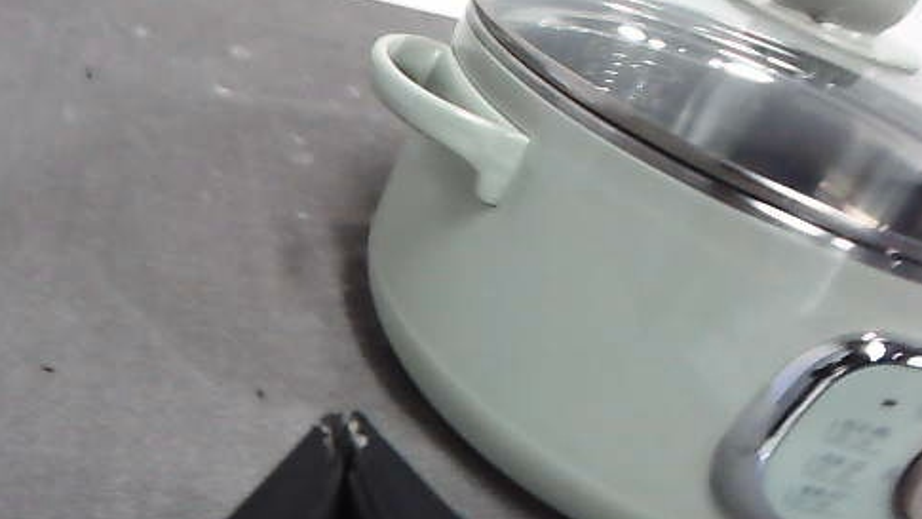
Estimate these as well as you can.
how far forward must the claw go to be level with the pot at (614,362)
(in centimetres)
Around 11.2 cm.
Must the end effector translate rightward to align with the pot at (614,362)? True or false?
True.
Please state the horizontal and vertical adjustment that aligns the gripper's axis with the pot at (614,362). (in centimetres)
Right: 8.0 cm / down: 4.3 cm.
